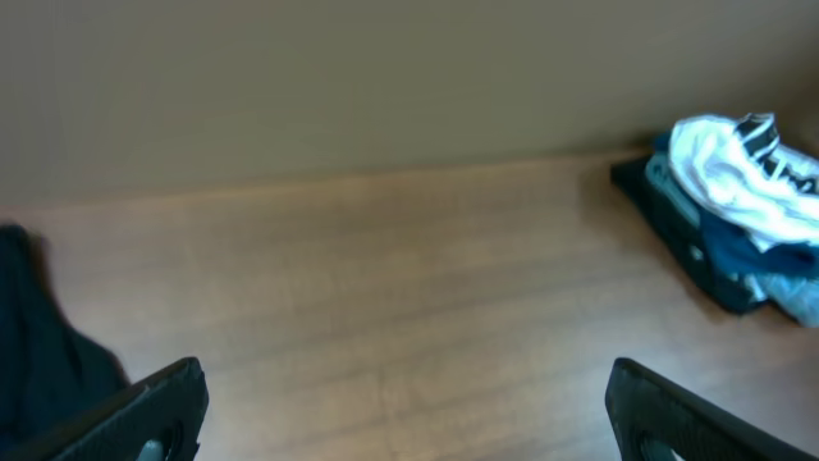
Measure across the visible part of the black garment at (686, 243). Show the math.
Physical span ~ 26.1 cm
Opposite edges: (625, 161), (739, 313)
Span in the image = sqrt((739 - 625)**2 + (313 - 161)**2) = 190 px
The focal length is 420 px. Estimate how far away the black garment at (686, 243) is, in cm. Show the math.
Depth = focal length * physical span / span in the image = 420 * 26.1 / 190 = 57.7 cm
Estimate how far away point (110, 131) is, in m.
0.431
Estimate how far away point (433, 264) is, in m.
0.531
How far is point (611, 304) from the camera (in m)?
0.535
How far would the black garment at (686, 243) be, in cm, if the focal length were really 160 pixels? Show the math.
Depth = focal length * physical span / span in the image = 160 * 26.1 / 190 = 22.0 cm
